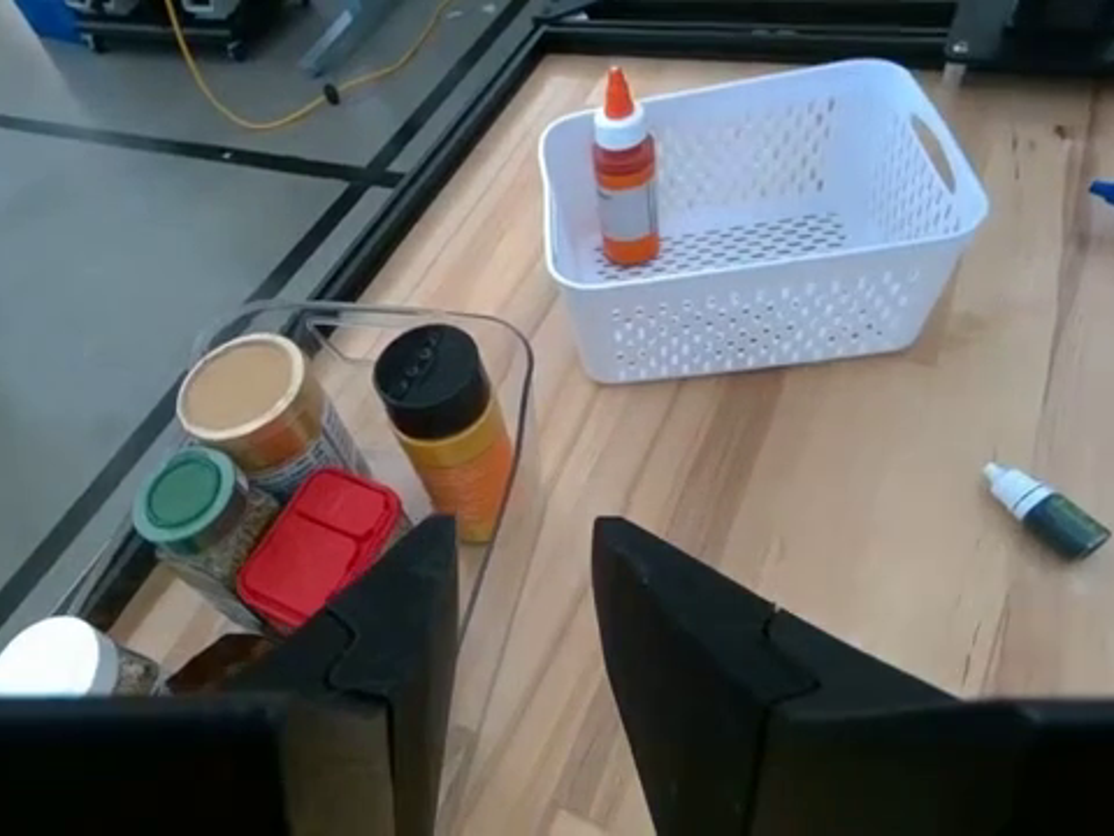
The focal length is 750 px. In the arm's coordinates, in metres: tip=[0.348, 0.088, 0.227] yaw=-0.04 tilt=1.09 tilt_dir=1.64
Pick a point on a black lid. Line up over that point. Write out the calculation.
Black lid: pixel (432, 382)
Spot straight below the gripper: below the picture
Gap right in the picture ≈ -0.044 m
Gap up in the picture ≈ 0.150 m
Picture right, in the arm's axes = (cos(yaw), sin(yaw)) = (cos(-0.04), sin(-0.04)) = (0.999, -0.040)
Picture up, in the arm's axes = (-sin(yaw), cos(yaw)) = (0.040, 0.999)
Move = gap right × picture right + gap up × picture up = -0.044 × (0.999, -0.040) + 0.150 × (0.040, 0.999) = (-0.038, 0.152) m
Goal = tip + move = (0.348, 0.088) + (-0.038, 0.152) = (0.310, 0.240) m
Distance to move = √((-0.038)² + 0.152²) = 0.157 m
Lined up to begin with (within 0.02 m)? 0.157 ≥ 0.02, so no
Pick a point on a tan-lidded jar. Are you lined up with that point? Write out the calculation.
Tan-lidded jar: pixel (256, 409)
Spot straight below the gripper: below the picture
Gap right in the picture ≈ -0.119 m
Gap up in the picture ≈ 0.151 m
Picture right, in the arm's axes = (cos(yaw), sin(yaw)) = (cos(-0.04), sin(-0.04)) = (0.999, -0.040)
Picture up, in the arm's axes = (-sin(yaw), cos(yaw)) = (0.040, 0.999)
Move = gap right × picture right + gap up × picture up = -0.119 × (0.999, -0.040) + 0.151 × (0.040, 0.999) = (-0.113, 0.156) m
Goal = tip + move = (0.348, 0.088) + (-0.113, 0.156) = (0.235, 0.244) m
Distance to move = √((-0.113)² + 0.156²) = 0.193 m
Lined up (within 0.02 m)? 0.193 ≥ 0.02, so no
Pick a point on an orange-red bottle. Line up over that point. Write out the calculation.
Orange-red bottle: pixel (623, 135)
Spot straight below the gripper: below the picture
Gap right in the picture ≈ 0.054 m
Gap up in the picture ≈ 0.320 m
Picture right, in the arm's axes = (cos(yaw), sin(yaw)) = (cos(-0.04), sin(-0.04)) = (0.999, -0.040)
Picture up, in the arm's axes = (-sin(yaw), cos(yaw)) = (0.040, 0.999)
Move = gap right × picture right + gap up × picture up = 0.054 × (0.999, -0.040) + 0.320 × (0.040, 0.999) = (0.067, 0.318) m
Goal = tip + move = (0.348, 0.088) + (0.067, 0.318) = (0.415, 0.406) m
Distance to move = √(0.067² + 0.318²) = 0.325 m
Lined up to begin with (within 0.02 m)? 0.325 ≥ 0.02, so no
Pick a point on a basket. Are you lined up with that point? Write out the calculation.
Basket: pixel (818, 221)
Spot straight below the gripper: below the picture
Gap right in the picture ≈ 0.168 m
Gap up in the picture ≈ 0.332 m
Picture right, in the arm's axes = (cos(yaw), sin(yaw)) = (cos(-0.04), sin(-0.04)) = (0.999, -0.040)
Picture up, in the arm's axes = (-sin(yaw), cos(yaw)) = (0.040, 0.999)
Move = gap right × picture right + gap up × picture up = 0.168 × (0.999, -0.040) + 0.332 × (0.040, 0.999) = (0.181, 0.325) m
Goal = tip + move = (0.348, 0.088) + (0.181, 0.325) = (0.529, 0.413) m
Distance to move = √(0.181² + 0.325²) = 0.372 m
Lined up (within 0.02 m)? 0.372 ≥ 0.02, so no
